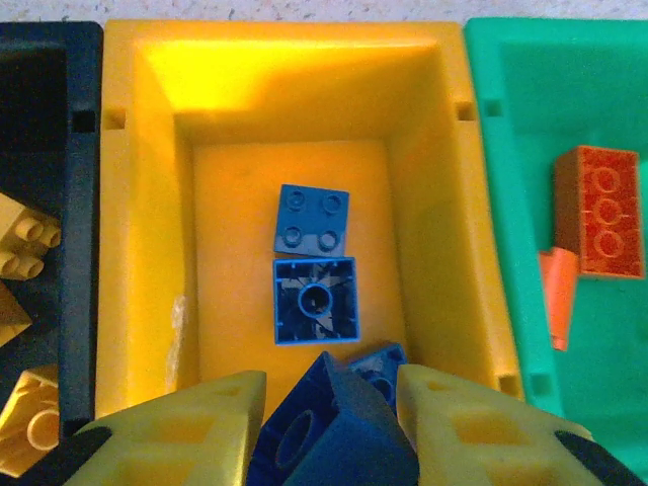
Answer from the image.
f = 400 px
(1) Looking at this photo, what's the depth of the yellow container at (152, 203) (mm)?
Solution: 130
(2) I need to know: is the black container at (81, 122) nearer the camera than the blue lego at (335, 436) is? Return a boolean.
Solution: False
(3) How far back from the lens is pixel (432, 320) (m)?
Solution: 0.157
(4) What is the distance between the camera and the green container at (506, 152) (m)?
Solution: 0.129
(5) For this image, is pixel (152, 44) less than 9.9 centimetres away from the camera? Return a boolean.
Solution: False
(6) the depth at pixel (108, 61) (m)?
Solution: 0.121
